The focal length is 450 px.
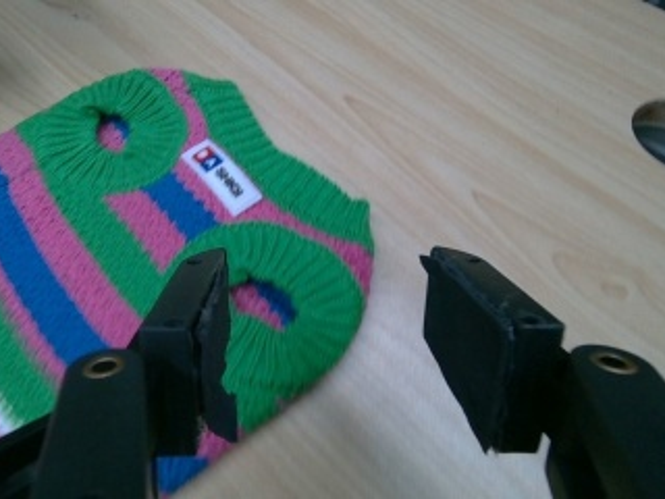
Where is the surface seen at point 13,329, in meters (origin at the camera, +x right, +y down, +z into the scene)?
(-0.108, 0.027, 0.143)

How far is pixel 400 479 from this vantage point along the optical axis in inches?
5.45

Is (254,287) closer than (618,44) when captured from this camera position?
Yes

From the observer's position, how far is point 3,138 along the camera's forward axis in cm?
18.0

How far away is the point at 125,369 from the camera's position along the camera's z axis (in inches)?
2.52

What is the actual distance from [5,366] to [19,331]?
0.01 meters

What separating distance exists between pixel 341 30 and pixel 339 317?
0.17 m

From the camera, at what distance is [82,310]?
14.9 cm

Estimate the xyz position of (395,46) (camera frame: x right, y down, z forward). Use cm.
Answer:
(3.3, -10.7, 24.1)

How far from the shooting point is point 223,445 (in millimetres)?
137

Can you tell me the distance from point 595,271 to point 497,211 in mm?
42

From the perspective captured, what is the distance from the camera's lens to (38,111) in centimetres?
19.9

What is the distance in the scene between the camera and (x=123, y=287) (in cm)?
15.4

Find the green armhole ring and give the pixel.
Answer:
(287,290)

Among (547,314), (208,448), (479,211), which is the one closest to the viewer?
(547,314)

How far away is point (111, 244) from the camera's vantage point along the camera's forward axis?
0.16 meters

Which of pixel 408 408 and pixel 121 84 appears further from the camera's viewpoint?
pixel 121 84

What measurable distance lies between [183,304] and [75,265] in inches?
4.15
